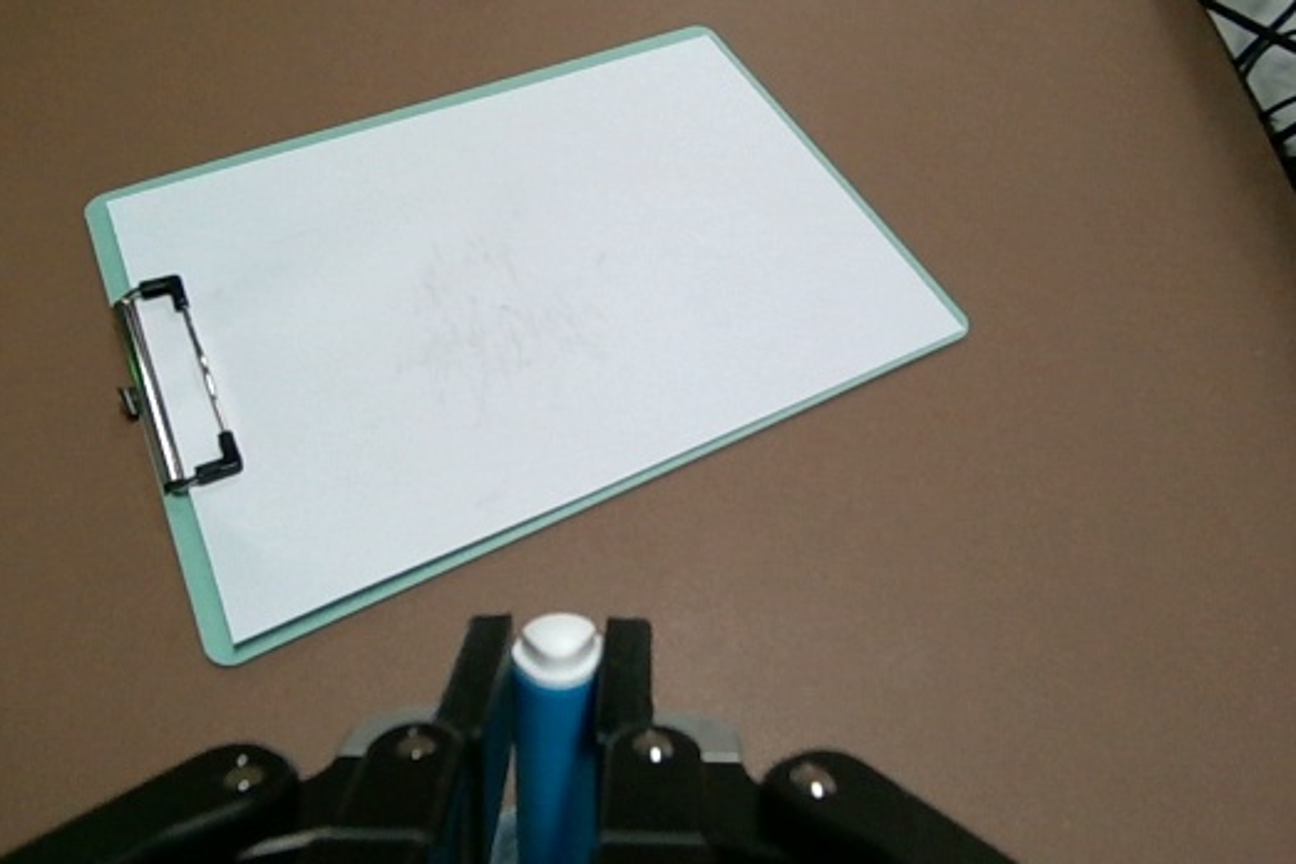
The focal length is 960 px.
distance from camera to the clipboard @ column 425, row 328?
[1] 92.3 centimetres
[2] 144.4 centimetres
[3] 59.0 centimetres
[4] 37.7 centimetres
4
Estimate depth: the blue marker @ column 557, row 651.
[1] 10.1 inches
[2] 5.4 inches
2
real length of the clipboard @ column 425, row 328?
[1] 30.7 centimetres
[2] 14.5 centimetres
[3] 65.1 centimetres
1
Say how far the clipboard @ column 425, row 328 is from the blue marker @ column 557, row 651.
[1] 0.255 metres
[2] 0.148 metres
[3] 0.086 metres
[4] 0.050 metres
1
